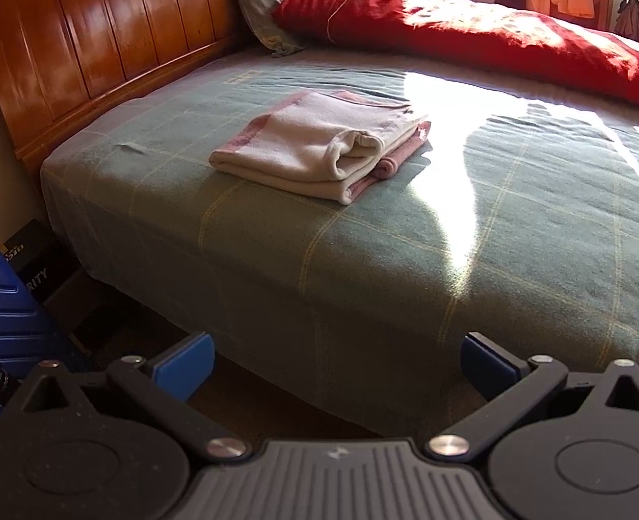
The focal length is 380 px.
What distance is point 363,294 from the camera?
36.4cm

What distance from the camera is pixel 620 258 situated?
32.4cm

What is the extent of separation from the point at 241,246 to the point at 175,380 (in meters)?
0.335

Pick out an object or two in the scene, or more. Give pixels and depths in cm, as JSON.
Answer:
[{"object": "green bed cover", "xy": [520, 228], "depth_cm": 36.9}]

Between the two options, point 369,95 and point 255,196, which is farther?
point 369,95

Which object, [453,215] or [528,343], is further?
[453,215]

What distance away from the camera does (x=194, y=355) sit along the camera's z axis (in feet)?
0.388

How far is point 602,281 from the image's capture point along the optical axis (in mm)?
304

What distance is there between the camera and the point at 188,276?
20.32 inches

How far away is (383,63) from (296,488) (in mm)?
1035

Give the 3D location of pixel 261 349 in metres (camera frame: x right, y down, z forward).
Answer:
(-0.083, 0.128, 0.530)

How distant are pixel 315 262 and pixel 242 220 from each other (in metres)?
0.110

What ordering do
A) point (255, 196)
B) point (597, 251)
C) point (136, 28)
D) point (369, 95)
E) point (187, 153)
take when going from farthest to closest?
1. point (136, 28)
2. point (369, 95)
3. point (187, 153)
4. point (255, 196)
5. point (597, 251)

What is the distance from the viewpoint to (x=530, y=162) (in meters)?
0.483

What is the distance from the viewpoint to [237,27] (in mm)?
1132

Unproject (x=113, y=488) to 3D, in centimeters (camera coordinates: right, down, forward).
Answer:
(-3.2, 3.6, 4.5)

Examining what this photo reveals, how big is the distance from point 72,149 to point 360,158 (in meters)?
0.652

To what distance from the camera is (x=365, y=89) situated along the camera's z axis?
73.5cm
